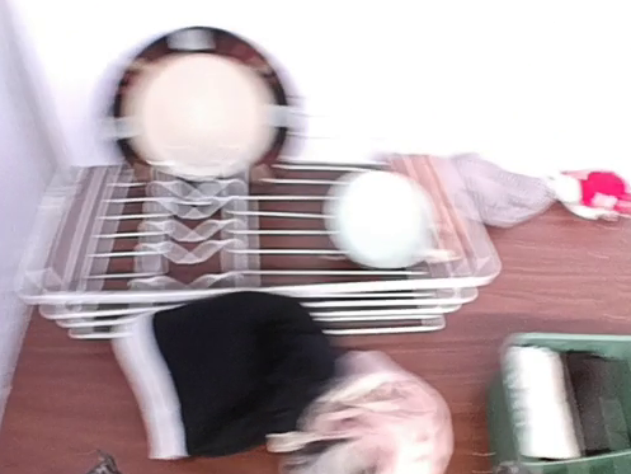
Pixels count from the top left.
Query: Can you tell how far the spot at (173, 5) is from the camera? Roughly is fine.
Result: Roughly 42cm from the viewpoint.
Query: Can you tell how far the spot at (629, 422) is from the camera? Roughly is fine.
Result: Roughly 34cm from the viewpoint.
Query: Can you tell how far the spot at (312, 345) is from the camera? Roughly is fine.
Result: Roughly 33cm from the viewpoint.
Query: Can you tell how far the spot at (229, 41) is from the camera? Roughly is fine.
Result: Roughly 41cm from the viewpoint.
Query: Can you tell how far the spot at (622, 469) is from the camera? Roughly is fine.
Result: Roughly 28cm from the viewpoint.
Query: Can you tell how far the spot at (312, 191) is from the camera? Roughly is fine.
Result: Roughly 57cm from the viewpoint.
